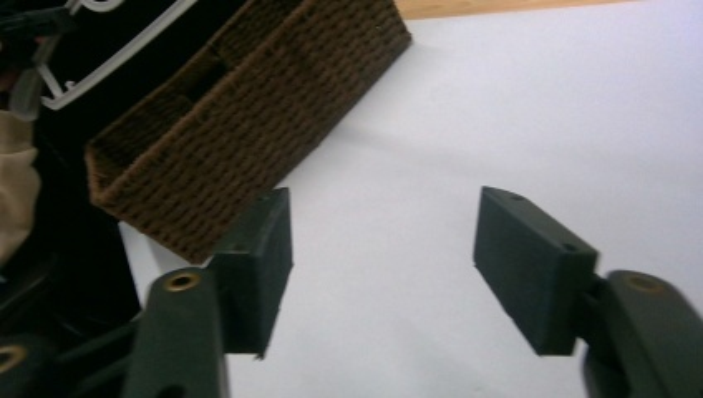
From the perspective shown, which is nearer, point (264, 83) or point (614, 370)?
point (614, 370)

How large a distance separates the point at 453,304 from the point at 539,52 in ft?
0.789

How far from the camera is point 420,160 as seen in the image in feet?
1.024

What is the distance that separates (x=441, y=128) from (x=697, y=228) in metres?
0.187

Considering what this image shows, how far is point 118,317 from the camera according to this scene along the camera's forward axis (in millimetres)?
1261

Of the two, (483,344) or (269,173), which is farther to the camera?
(269,173)

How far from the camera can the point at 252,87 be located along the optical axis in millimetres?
357

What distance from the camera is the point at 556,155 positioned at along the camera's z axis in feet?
0.801

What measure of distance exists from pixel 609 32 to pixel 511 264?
0.983 feet

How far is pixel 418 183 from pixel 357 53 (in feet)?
0.628

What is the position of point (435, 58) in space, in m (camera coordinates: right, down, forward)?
(0.094, -0.156, 0.396)

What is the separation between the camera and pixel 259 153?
38.2 centimetres

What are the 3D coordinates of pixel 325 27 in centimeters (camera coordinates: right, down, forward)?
(-2.5, -18.1, 37.5)

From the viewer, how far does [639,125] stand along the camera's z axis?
0.226 meters

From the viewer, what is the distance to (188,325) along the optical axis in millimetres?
59

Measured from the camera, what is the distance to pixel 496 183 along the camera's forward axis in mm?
256

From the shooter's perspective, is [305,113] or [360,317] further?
[305,113]

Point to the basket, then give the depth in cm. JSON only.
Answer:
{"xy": [249, 106], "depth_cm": 36.1}
